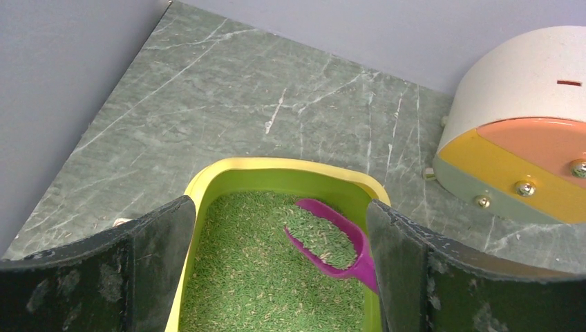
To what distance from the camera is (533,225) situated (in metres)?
0.541

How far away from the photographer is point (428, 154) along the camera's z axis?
0.563 meters

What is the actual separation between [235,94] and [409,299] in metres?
0.510

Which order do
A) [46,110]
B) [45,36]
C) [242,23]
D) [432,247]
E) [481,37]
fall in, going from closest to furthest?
[432,247] → [45,36] → [46,110] → [481,37] → [242,23]

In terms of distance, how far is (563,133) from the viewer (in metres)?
0.321

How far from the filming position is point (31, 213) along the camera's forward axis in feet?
1.429

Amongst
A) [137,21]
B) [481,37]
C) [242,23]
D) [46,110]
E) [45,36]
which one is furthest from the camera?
[242,23]

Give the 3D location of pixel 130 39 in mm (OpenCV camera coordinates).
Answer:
(-302, -241, 553)

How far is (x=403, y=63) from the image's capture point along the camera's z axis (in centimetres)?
58.8

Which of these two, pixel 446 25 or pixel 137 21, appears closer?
pixel 446 25

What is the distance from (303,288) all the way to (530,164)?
0.342m

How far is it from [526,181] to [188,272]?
0.476 m

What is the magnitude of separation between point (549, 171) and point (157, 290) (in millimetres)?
457

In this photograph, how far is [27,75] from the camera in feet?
1.251

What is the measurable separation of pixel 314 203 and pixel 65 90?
1.348ft

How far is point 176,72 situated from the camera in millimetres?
550

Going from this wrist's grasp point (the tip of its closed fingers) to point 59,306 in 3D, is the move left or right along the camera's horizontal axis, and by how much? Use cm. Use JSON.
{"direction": "left", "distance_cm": 4.4}

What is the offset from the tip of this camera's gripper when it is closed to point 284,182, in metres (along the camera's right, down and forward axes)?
(-0.006, 0.005, 0.297)

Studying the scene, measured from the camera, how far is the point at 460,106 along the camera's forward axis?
1.480 ft

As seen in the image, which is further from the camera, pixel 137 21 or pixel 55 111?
pixel 137 21

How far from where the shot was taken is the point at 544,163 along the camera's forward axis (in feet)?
1.195

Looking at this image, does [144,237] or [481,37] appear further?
[481,37]

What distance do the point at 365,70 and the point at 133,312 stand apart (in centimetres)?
61.1

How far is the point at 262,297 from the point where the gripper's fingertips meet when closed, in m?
0.310

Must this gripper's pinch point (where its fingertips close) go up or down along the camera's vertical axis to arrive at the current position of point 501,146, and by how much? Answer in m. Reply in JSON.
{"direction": "up", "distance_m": 0.045}

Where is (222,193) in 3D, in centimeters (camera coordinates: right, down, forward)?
(-10.7, 3.9, 45.6)

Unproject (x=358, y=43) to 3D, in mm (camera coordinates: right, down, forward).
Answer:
(129, -241, 579)
